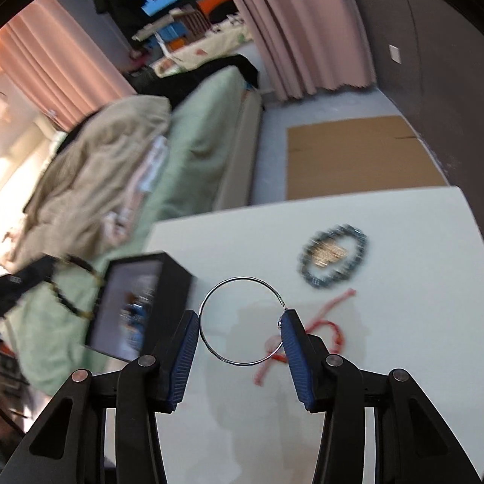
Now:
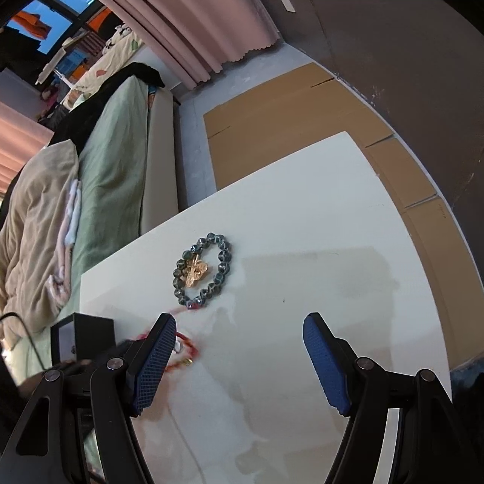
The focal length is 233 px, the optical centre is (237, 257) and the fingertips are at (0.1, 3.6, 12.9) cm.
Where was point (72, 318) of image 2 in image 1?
[157, 259]
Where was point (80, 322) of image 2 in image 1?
[166, 265]
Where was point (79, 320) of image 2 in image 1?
[166, 262]
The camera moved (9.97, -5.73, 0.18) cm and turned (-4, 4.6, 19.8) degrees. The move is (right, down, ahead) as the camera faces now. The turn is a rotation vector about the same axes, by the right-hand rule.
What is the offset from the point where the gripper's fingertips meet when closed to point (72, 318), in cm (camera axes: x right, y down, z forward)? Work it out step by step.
In image 1: (157, 259)
Lens distortion: too large to triangulate
Depth by eye: about 22.5 cm
Right of the camera: about -20.2 cm
Down from the camera: about 7.4 cm
From the fingertips = (right, down, depth) - fingertips = (-20.2, 7.4, 22.5) - (0.1, 3.6, 12.9) = (-20.3, 3.8, 9.6) cm
If I closed now, would that point be between the fingertips? no
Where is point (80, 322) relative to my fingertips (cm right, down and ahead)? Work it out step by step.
In image 1: (166, 265)
Lens distortion: too large to triangulate
Depth by eye: about 21.8 cm
Right of the camera: about -18.3 cm
Down from the camera: about 7.6 cm
From the fingertips = (right, down, depth) - fingertips = (-18.3, 7.6, 21.8) - (0.1, 3.6, 12.9) = (-18.4, 4.0, 8.9) cm
If I closed now, would that point be between the fingertips? no
